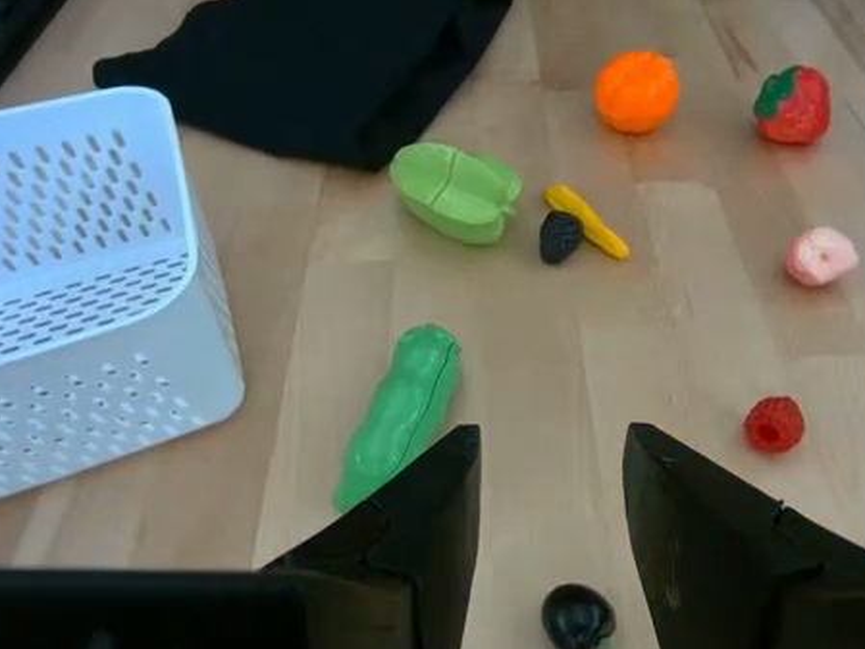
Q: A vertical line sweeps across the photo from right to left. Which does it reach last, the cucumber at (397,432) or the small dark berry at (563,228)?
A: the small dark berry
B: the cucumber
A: B
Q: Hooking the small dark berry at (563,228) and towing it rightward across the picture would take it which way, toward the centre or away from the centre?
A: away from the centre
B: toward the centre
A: A
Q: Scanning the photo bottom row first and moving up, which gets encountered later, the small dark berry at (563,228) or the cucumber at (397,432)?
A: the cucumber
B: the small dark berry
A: B
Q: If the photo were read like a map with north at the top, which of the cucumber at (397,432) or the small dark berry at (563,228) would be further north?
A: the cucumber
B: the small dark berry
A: B
